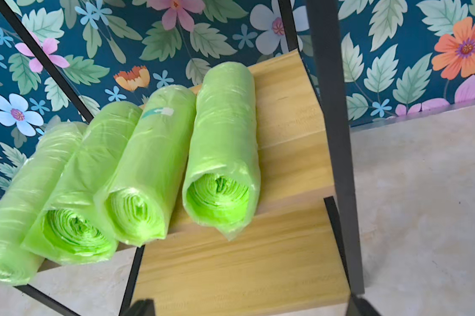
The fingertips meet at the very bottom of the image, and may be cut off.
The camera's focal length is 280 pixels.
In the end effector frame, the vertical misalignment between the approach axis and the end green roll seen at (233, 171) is 0.01 m up.
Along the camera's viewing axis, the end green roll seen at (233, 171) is 0.16 m out.
